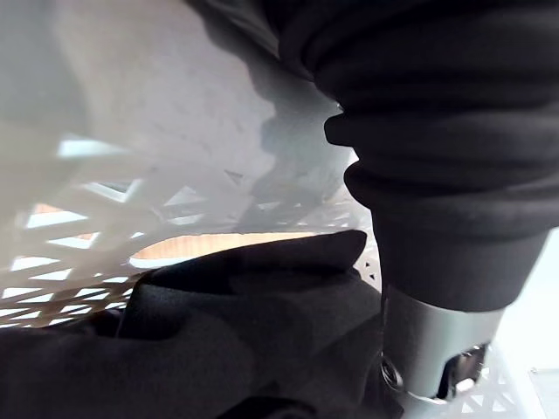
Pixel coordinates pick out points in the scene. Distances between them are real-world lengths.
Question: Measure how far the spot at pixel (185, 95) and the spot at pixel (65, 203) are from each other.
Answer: 5.8 centimetres

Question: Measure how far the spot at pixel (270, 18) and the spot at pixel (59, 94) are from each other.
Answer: 5.3 centimetres

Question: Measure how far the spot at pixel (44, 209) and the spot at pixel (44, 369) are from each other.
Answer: 6.7 centimetres

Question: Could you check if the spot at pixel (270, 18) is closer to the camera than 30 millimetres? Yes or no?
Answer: no

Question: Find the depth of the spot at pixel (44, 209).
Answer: 9.4 centimetres

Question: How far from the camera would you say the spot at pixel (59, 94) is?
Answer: 6.2 centimetres

